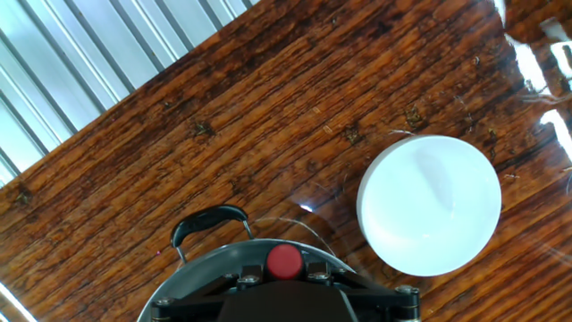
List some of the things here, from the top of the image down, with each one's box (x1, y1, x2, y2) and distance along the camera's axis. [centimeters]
white bowl: [357, 135, 501, 276], 47.7 cm
metal pot: [138, 205, 354, 322], 42.6 cm

